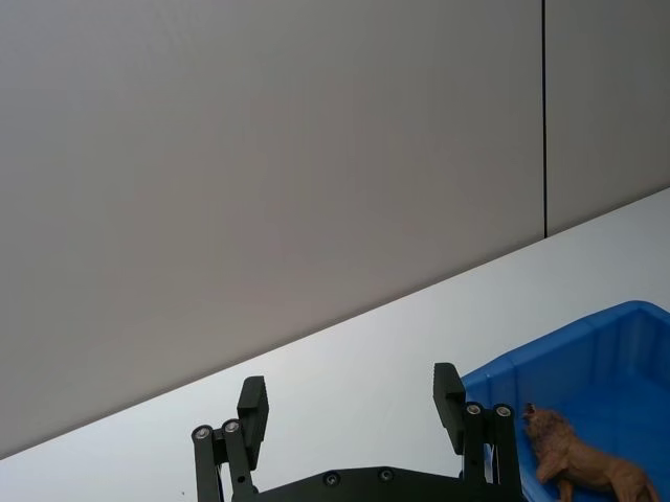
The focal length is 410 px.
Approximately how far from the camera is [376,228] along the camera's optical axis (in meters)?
0.45

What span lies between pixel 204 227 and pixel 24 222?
0.14 meters

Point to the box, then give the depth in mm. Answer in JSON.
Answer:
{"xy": [597, 377], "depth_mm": 330}

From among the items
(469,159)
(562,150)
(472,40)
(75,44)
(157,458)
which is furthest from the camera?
(562,150)

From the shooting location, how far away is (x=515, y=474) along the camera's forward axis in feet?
0.39

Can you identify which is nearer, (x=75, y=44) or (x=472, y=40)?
(x=75, y=44)

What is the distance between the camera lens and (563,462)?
26.1 cm

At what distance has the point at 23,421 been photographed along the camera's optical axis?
40.2cm

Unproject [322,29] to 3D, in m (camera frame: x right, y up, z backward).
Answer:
(-0.012, 0.188, -0.358)

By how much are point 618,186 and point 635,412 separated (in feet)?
1.13

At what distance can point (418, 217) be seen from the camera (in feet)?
1.52

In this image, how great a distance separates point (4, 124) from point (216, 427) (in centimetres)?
30.4

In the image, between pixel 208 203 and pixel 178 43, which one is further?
pixel 208 203

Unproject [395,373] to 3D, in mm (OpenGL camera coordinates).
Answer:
(56, -124, -396)

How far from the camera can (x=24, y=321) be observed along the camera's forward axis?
37.0cm

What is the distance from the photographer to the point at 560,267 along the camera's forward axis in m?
0.48

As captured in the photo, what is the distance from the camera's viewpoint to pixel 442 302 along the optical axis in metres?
0.47

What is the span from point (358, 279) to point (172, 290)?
198 millimetres
